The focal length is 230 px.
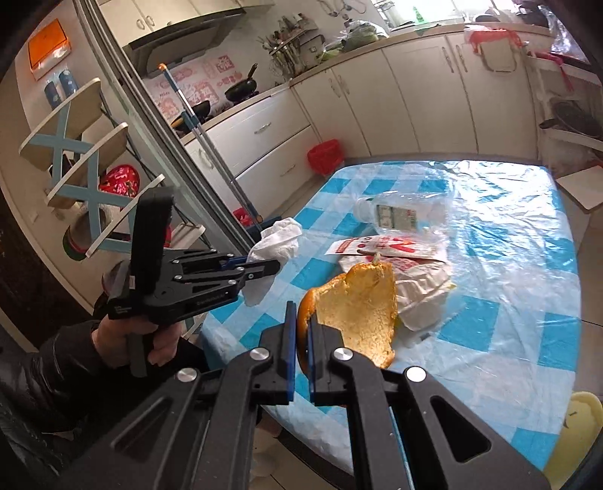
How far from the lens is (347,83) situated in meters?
1.10

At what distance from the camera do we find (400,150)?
1252 mm

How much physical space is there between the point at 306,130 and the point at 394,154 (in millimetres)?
646

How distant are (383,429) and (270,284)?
0.742ft

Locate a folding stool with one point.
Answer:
[82,166]

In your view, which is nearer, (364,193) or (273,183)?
(364,193)

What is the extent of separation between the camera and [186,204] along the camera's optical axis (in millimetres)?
711

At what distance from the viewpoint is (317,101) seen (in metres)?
1.34

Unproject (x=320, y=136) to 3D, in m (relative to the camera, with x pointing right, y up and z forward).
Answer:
(0.140, 0.865, 1.574)

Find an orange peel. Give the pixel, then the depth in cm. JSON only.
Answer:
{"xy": [358, 313], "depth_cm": 14.1}

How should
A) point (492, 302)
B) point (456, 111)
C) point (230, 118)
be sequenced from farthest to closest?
1. point (230, 118)
2. point (456, 111)
3. point (492, 302)

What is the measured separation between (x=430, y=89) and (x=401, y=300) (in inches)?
47.36

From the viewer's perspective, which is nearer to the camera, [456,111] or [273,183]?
[456,111]

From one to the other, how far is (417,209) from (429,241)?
4.8 cm

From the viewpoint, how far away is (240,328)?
12.47 inches

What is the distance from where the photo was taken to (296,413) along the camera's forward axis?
0.19m

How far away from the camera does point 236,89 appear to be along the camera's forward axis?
1329mm

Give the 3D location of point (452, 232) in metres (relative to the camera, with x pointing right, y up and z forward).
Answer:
(0.200, 0.027, 0.260)

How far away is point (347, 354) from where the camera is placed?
3.12 inches
